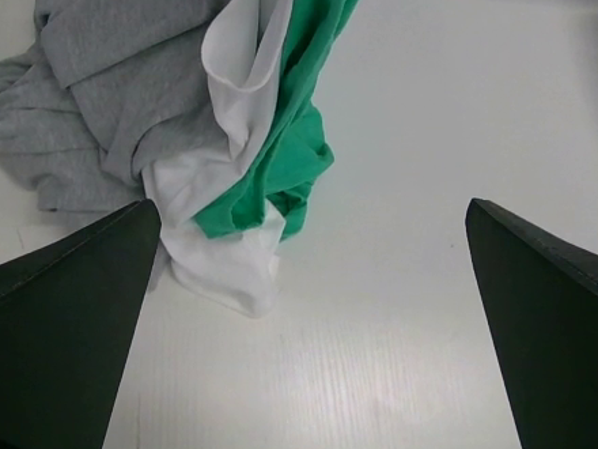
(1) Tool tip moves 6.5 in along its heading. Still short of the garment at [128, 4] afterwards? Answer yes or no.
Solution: yes
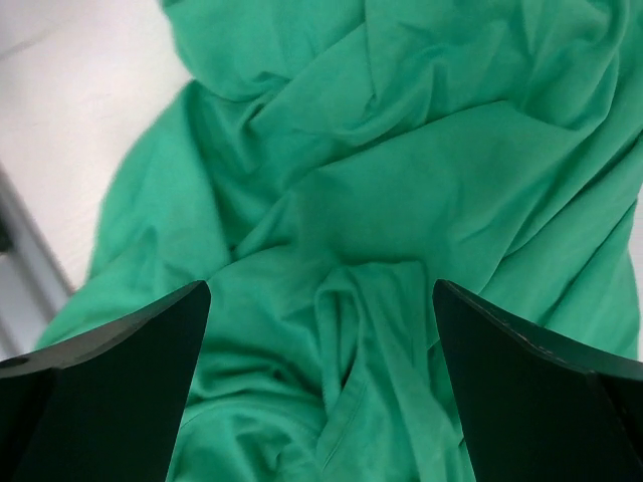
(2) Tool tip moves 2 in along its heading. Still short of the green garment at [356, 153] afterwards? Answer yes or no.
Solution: yes
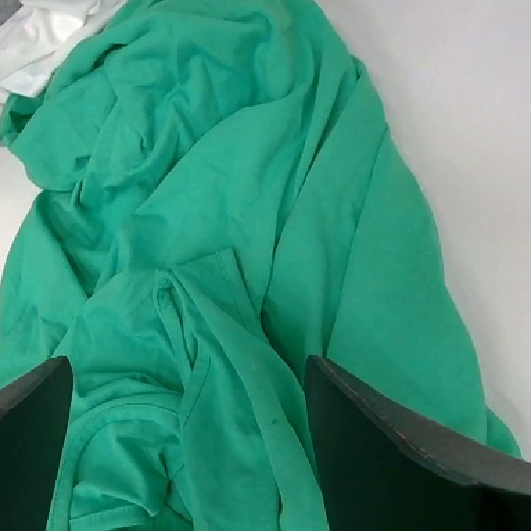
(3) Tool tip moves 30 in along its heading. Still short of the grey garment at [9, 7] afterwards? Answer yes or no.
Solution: no
